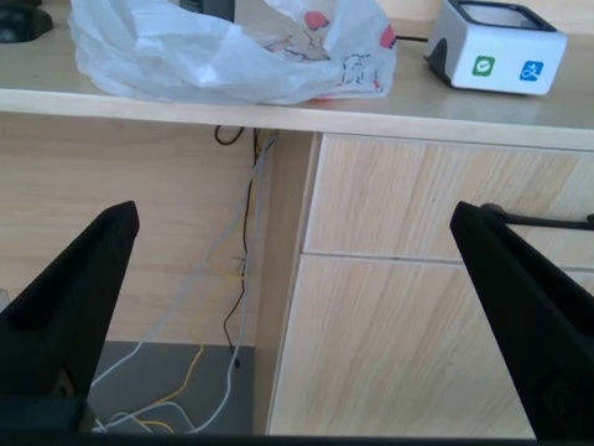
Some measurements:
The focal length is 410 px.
distance from camera to pixel (64, 56):
0.382 metres
pixel (425, 193) depth:
0.408 metres
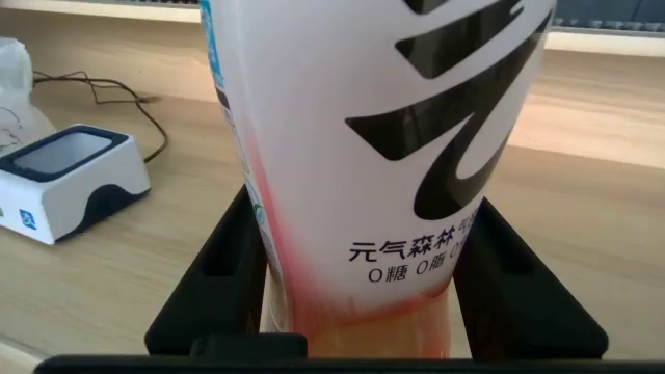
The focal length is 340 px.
distance from camera to pixel (523, 254):
0.088 metres
pixel (209, 195) depth:
0.397 metres
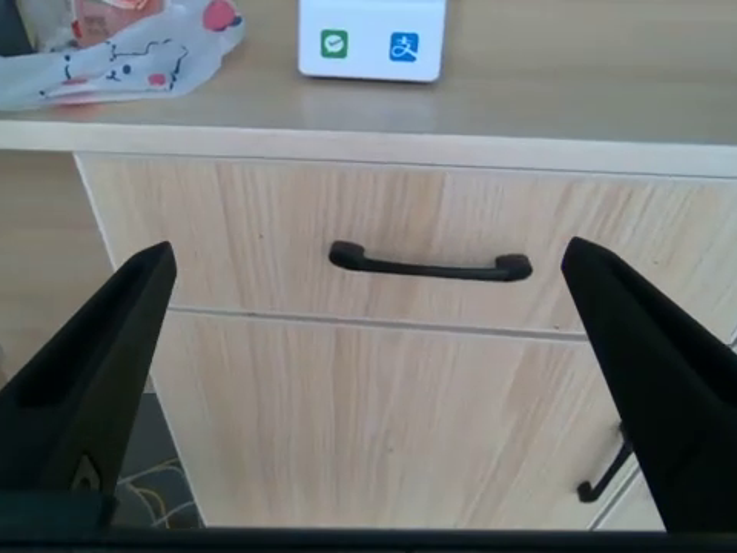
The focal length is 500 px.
distance from camera to pixel (535, 301):
0.414 metres
pixel (261, 146) depth:
0.317 metres
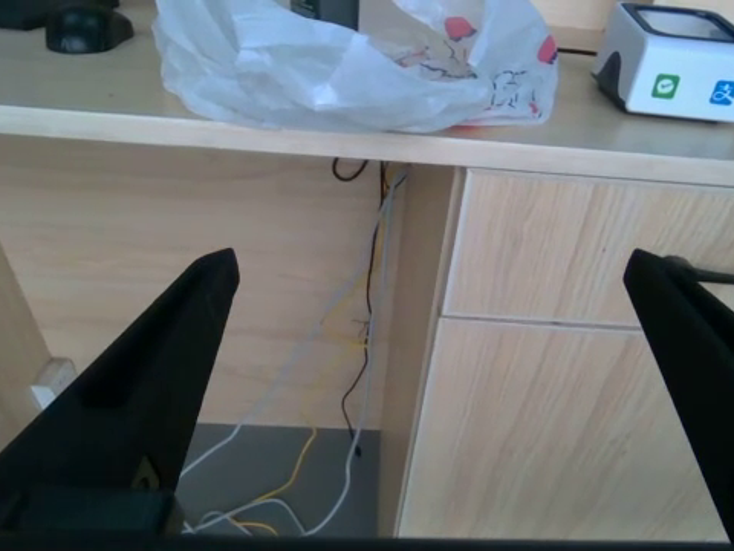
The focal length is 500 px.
distance from camera to pixel (372, 361):
1.057 metres
pixel (283, 484) depth:
1.123 metres
